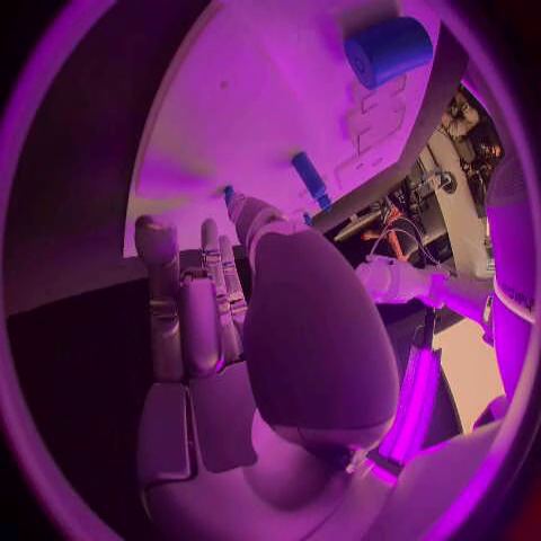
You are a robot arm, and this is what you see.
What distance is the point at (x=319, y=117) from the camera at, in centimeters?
11.0 cm, roughly.

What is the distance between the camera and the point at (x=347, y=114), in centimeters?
11.2 cm, roughly.

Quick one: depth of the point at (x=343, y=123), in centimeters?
That's 12.3 cm.

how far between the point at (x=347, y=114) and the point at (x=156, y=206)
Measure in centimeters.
Around 20.4 cm.

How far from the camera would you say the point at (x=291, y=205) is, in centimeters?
It's about 26.5 cm away.

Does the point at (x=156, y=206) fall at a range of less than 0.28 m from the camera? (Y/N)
Y

